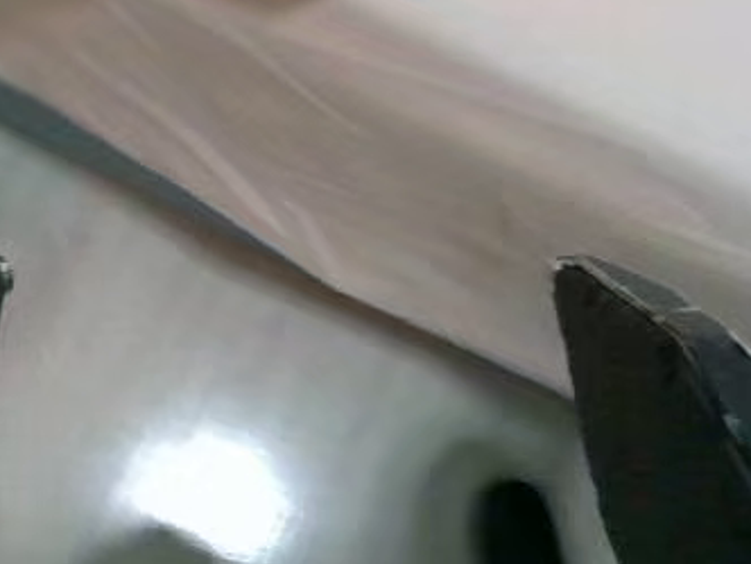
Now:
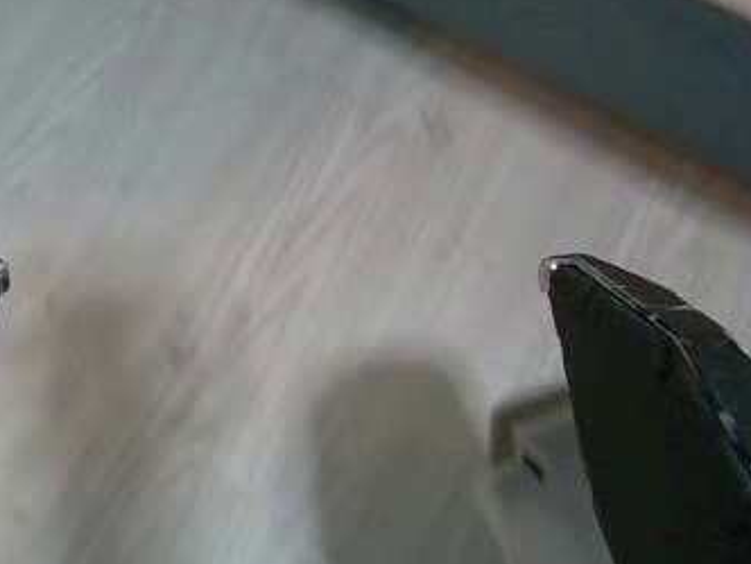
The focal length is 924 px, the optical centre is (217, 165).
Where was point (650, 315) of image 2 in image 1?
on the gripper
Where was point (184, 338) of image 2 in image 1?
out of view
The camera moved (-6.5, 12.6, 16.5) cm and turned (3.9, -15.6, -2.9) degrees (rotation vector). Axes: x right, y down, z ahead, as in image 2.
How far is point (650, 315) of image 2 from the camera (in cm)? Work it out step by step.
Same point in image 1: it moves with the camera, so can't triangulate
Depth by eye ~ 8.8 cm
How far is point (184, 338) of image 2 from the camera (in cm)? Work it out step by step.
Same point in image 1: out of view, so can't triangulate
Depth by eye ~ 57.8 cm
